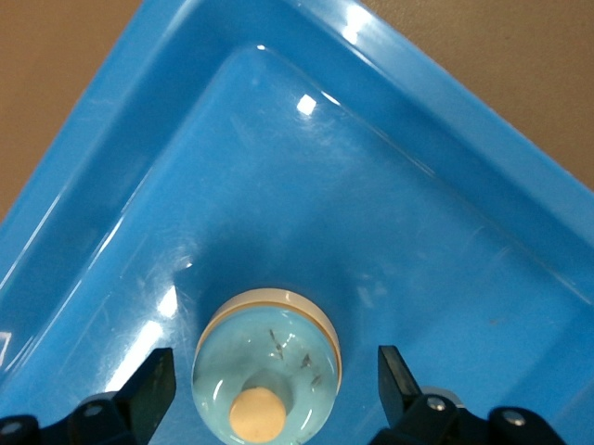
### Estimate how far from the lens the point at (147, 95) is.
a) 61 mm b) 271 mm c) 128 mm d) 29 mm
c) 128 mm

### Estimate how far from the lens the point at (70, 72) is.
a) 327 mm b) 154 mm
b) 154 mm

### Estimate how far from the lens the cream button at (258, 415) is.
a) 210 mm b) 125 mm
b) 125 mm

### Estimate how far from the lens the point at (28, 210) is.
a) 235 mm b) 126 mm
b) 126 mm

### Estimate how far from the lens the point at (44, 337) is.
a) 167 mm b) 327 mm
a) 167 mm

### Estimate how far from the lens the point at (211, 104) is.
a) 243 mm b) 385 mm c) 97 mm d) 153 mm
d) 153 mm

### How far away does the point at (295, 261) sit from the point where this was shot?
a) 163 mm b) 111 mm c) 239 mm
a) 163 mm

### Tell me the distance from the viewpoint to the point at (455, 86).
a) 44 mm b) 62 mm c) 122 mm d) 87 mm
c) 122 mm

